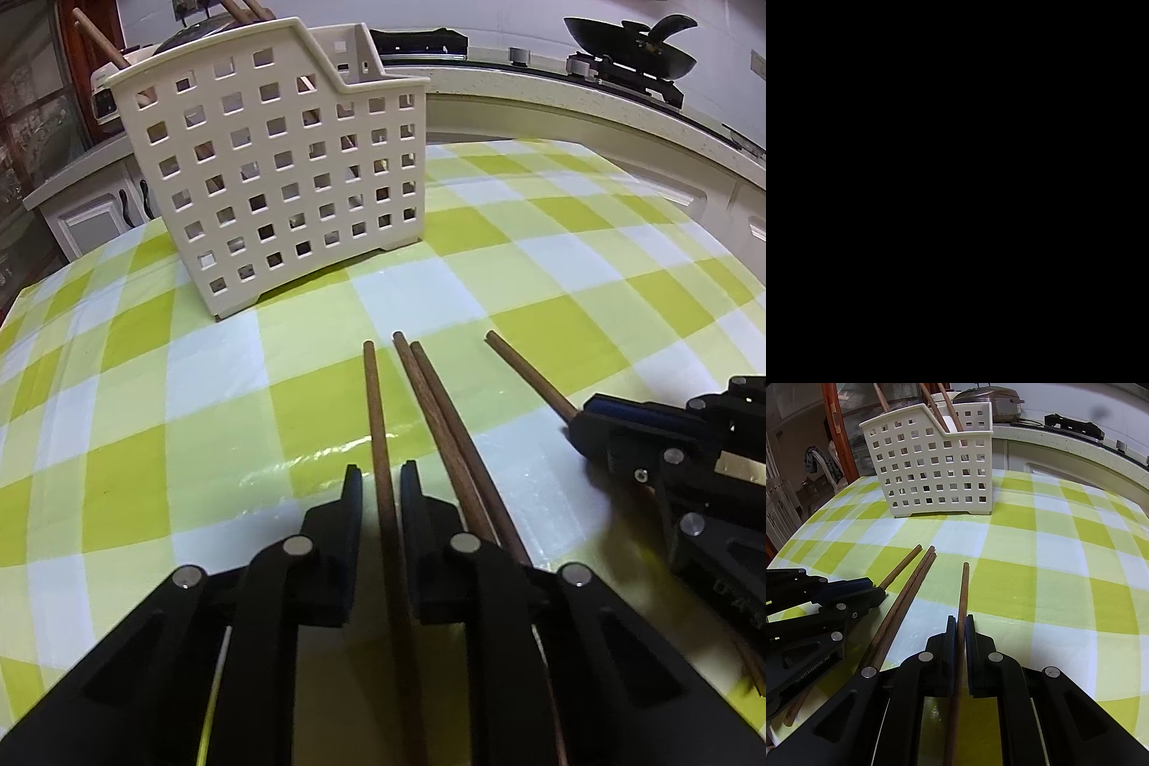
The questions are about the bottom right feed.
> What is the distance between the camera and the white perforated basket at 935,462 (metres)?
0.176 metres.
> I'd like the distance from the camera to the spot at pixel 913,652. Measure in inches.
4.8 inches.
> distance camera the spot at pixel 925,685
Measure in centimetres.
6.5 centimetres.
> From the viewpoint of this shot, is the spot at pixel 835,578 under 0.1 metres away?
No.
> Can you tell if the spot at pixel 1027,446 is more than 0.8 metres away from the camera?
No.
